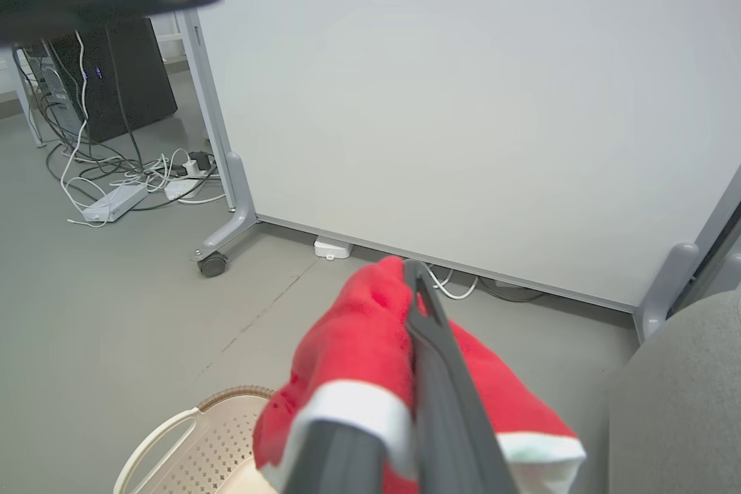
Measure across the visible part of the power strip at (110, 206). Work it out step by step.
True size ~ 20.7 cm
Endpoints: (88, 222), (142, 184)
Size in pixels = sqrt((142 - 88)**2 + (222 - 184)**2) = 66 px
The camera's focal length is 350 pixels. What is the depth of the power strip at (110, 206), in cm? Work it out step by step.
Depth = focal length * true size / size in pixels = 350 * 20.7 / 66 = 109.8 cm
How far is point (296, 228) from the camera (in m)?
0.90
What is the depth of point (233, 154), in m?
0.81
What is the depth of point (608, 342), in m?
0.69
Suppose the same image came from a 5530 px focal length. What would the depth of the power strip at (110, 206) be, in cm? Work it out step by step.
Depth = focal length * true size / size in pixels = 5530 * 20.7 / 66 = 1734.4 cm
